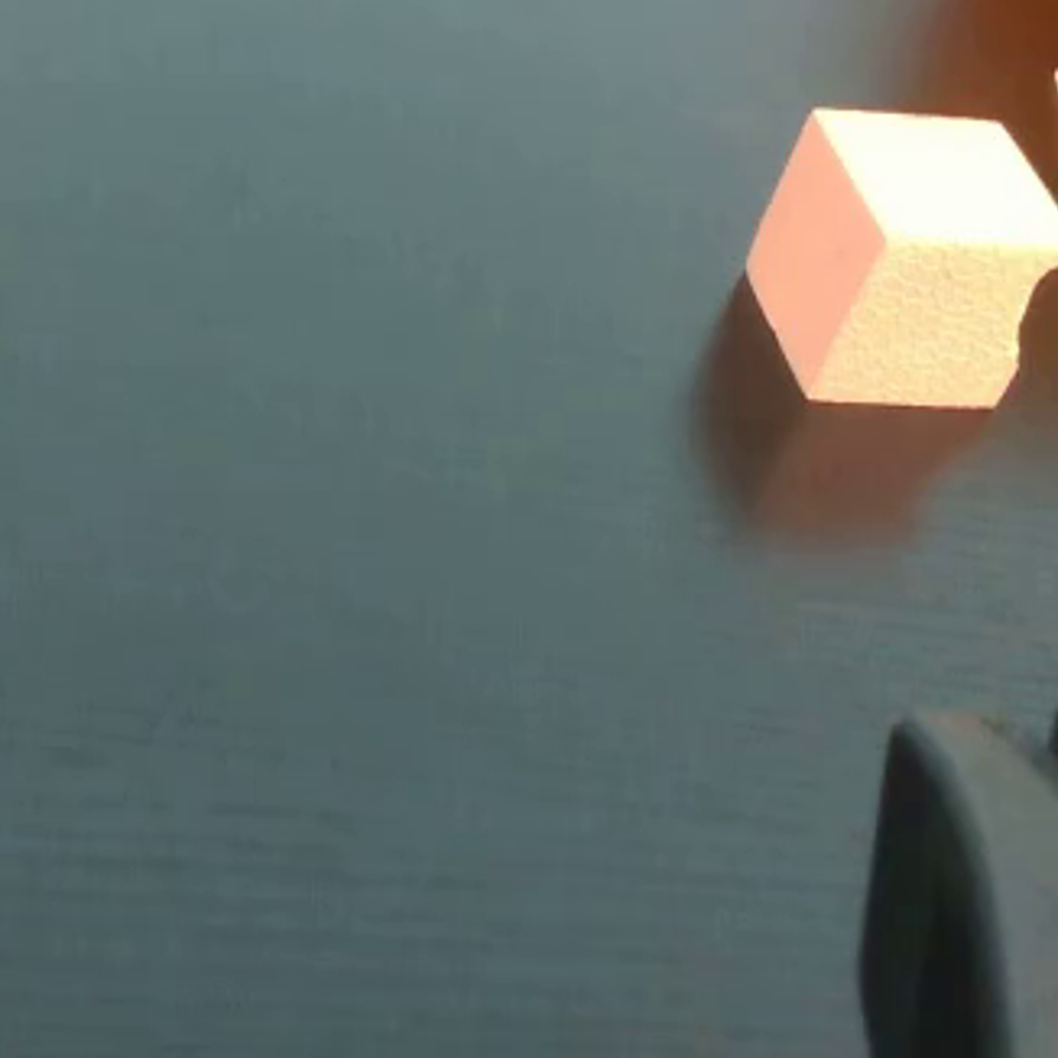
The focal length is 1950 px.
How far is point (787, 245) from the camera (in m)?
0.363
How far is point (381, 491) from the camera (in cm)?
31.4
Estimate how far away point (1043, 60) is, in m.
0.464
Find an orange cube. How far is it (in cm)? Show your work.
Pixel: (910, 235)
Edge pixels: (752, 250), (1046, 271)
Size in the image = sqrt((1046 - 752)^2 + (271 - 250)^2) = 295 px
True size ≈ 5.4 cm
Distance from the camera = focal length * true size / size in the image = 1950 * 5.4 / 295 = 35.7 cm
